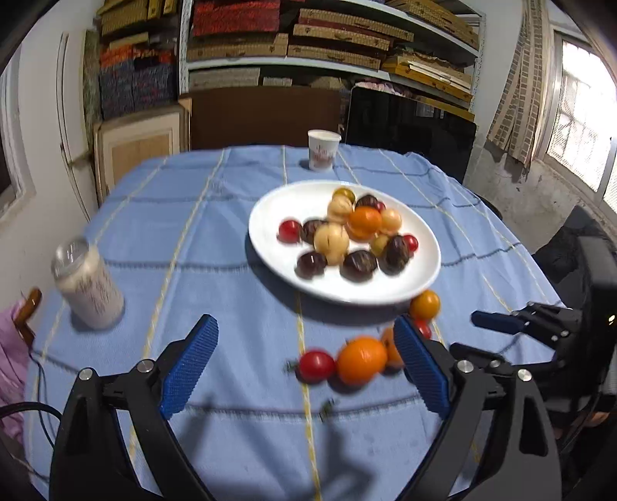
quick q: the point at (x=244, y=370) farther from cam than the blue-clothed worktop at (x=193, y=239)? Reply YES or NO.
NO
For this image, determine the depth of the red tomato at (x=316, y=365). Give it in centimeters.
about 17.6 cm
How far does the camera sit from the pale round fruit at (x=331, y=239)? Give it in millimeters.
about 259 mm
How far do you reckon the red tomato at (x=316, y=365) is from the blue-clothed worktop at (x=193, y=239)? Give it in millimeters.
about 236 mm
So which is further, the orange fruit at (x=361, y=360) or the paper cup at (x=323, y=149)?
the paper cup
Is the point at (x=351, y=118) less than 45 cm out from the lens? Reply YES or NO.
NO
